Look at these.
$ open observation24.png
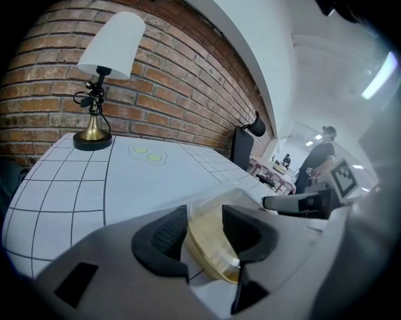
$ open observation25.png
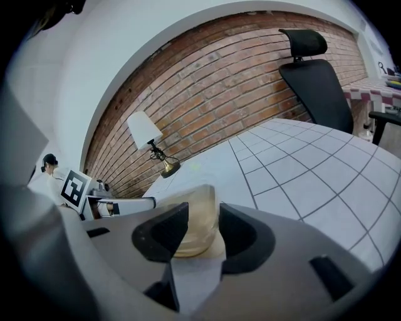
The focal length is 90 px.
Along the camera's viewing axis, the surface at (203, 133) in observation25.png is 55.0 centimetres out.
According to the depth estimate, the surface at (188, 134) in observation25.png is 56.5 centimetres from the camera.
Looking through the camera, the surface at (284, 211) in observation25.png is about 9.9 centimetres away.
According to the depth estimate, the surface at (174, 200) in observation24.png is 18.0 centimetres from the camera.
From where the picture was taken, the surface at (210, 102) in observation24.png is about 53.3 centimetres away.
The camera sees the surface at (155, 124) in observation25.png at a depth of 56.3 centimetres.
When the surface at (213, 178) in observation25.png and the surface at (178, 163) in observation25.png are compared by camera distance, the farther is the surface at (178, 163) in observation25.png.
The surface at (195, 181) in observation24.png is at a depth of 26.6 centimetres.
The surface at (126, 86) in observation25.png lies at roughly 46.2 centimetres from the camera.
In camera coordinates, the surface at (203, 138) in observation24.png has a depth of 65.9 centimetres.
